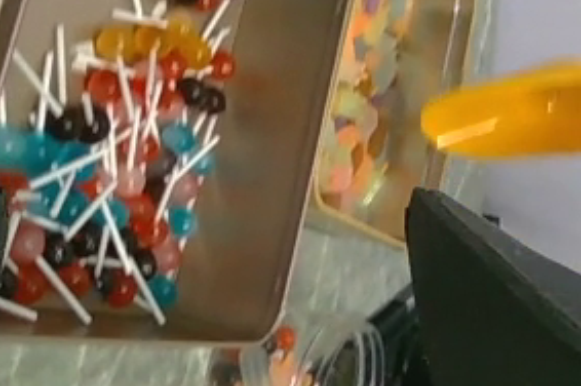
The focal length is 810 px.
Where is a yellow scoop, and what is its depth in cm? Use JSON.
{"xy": [561, 107], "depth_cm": 47.1}
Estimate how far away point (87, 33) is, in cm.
30.3
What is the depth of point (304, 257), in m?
0.489
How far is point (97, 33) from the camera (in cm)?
30.7
